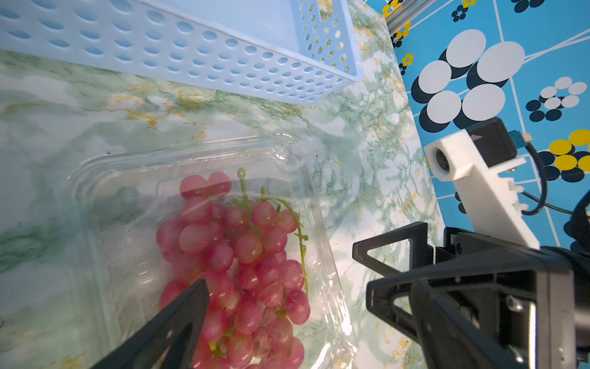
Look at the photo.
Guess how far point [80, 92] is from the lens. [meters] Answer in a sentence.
Point [80, 92] has a depth from the camera of 0.142 meters.

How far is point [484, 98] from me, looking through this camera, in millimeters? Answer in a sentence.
The distance from the camera to point [484, 98] is 485 millimeters.

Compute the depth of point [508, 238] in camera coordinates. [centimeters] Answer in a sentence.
Along the camera's viewing axis, point [508, 238] is 14.0 centimeters out.

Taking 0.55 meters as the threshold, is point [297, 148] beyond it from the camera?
No.

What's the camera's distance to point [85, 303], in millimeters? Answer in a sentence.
Point [85, 303] lies at roughly 124 millimeters from the camera.

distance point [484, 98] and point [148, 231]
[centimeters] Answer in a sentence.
The distance separating point [484, 98] and point [148, 231] is roughly 66.4 centimeters.

